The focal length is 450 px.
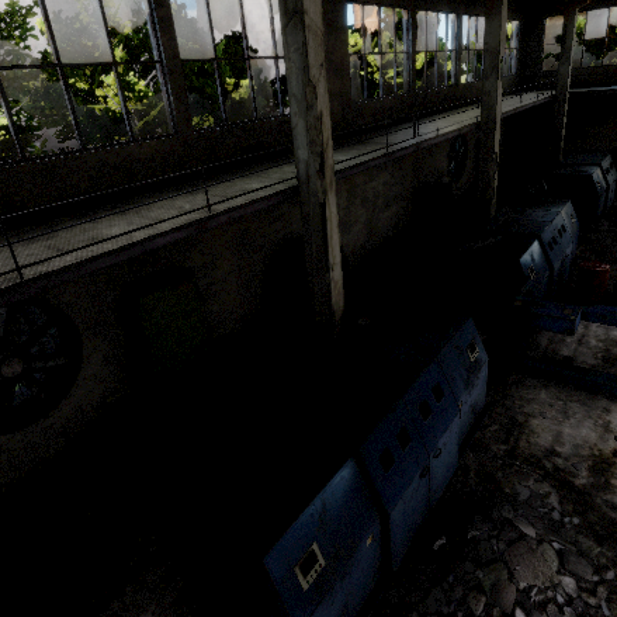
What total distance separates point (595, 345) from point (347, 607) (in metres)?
7.54

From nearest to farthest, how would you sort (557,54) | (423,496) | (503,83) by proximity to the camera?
1. (423,496)
2. (503,83)
3. (557,54)

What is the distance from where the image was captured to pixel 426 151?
1672cm

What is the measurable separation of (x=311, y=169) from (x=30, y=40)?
74.5 m

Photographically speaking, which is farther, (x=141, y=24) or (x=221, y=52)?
(x=221, y=52)

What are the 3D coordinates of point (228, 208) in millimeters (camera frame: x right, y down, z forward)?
(-1188, -1506, 6569)

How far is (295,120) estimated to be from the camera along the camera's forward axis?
7.05 metres

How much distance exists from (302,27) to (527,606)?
25.6 feet

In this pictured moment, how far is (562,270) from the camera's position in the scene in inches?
456

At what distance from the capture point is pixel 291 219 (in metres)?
11.5

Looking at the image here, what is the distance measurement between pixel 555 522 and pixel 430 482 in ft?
5.52

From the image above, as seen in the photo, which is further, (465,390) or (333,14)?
(333,14)

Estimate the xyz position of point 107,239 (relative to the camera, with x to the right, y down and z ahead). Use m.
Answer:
(-2.38, -0.84, 5.27)

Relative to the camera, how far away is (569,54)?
19.3 metres

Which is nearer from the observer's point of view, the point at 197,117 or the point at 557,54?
the point at 197,117

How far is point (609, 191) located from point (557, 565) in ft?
51.8

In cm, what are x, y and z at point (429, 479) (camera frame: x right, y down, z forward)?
(161, 225, 624)

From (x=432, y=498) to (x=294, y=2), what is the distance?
7324mm

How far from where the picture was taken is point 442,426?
6.35 metres

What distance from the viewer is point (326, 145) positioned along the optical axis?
7.25 m

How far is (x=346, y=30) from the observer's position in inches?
453

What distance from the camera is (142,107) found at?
1735cm

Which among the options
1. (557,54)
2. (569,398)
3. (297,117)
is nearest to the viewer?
(297,117)
